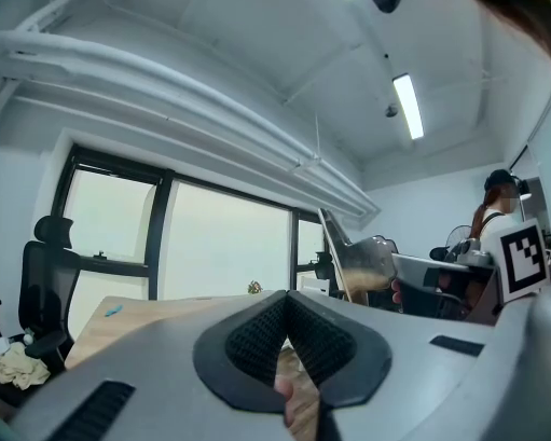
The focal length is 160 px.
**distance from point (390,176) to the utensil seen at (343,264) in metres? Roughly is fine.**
Best guess: 3.7 m.

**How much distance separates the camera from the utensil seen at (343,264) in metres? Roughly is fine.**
Depth: 0.2 m.

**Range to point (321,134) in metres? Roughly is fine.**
2.4 m from the camera.

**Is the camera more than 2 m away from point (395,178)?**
yes

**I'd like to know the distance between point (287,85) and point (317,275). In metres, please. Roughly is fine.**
roughly 2.5 m

